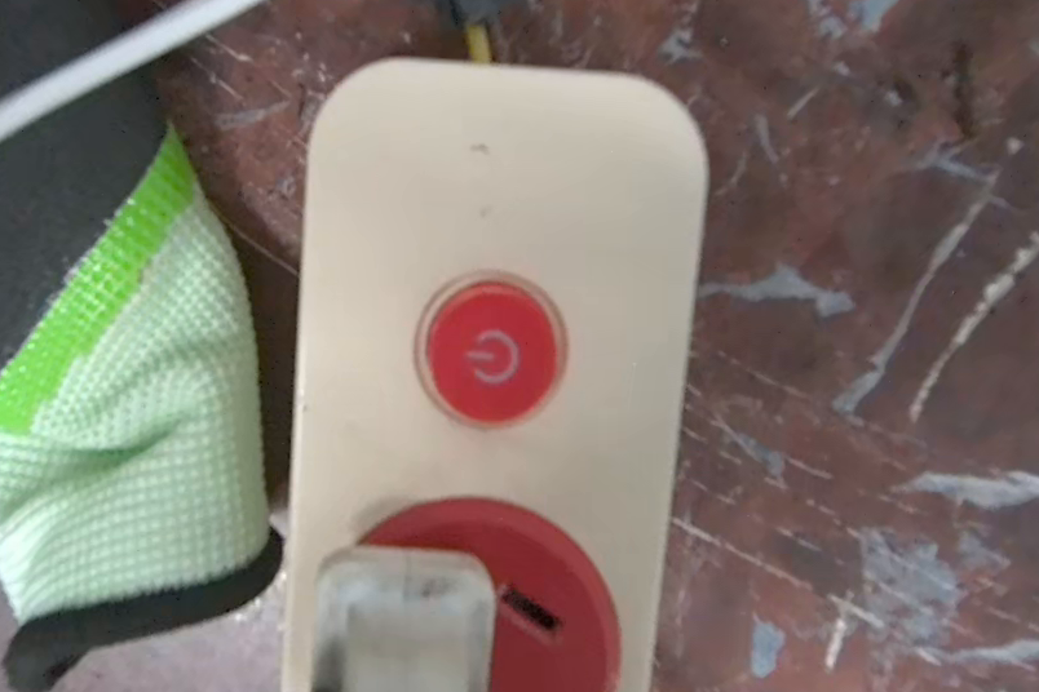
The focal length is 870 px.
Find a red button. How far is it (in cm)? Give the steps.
Location: (493, 349)
Opposite edges: (493, 280), (493, 425)
Apparent span = 425 - 280 = 145 px
True span ≈ 1.6 cm
Depth = focal length * true span / apparent span = 870 * 1.6 / 145 = 9.6 cm
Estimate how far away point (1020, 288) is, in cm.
12.7
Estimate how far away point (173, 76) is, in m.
0.127
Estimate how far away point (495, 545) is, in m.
0.101
